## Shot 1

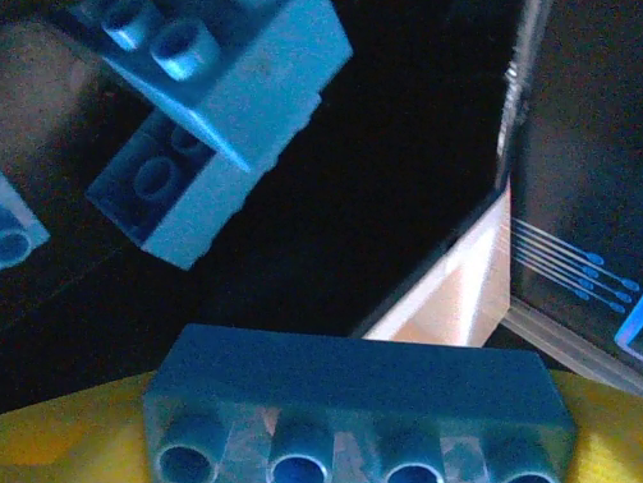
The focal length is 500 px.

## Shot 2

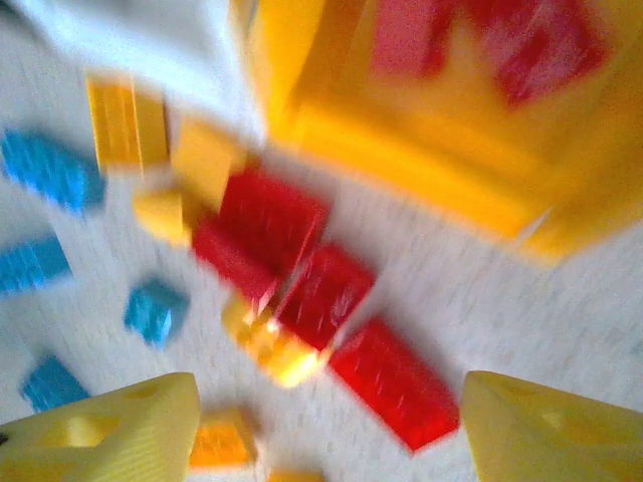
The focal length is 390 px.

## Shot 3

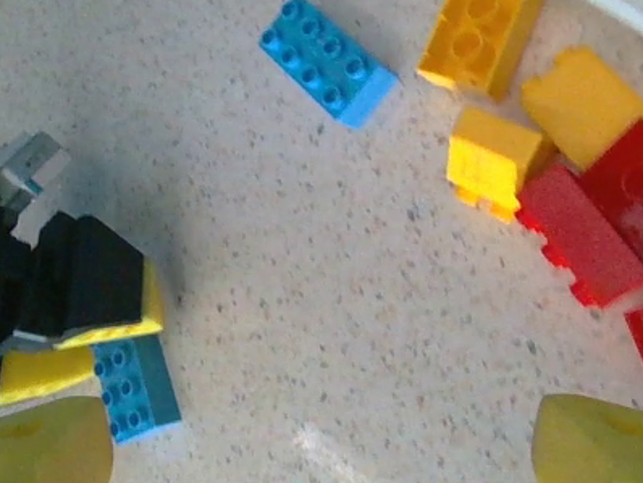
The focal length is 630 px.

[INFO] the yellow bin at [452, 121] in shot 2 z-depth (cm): 16.0
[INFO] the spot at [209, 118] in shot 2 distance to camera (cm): 20.6
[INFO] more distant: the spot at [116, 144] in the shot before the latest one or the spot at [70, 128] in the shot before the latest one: spot at [70, 128] in the shot before the latest one
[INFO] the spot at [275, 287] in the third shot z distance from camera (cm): 31.1
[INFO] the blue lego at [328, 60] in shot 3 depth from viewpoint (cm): 27.9
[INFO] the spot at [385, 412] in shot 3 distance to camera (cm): 27.8
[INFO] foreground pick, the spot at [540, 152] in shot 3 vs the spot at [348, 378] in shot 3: spot at [540, 152] in shot 3
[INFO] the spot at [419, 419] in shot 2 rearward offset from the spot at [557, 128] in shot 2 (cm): 4.1
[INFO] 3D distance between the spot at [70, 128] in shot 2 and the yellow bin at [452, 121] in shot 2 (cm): 22.7
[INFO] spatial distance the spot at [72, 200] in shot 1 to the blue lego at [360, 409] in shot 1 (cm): 10.7
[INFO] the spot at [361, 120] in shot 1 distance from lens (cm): 18.8
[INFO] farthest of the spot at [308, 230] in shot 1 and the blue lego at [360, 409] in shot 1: spot at [308, 230] in shot 1
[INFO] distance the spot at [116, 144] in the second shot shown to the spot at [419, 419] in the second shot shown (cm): 20.8
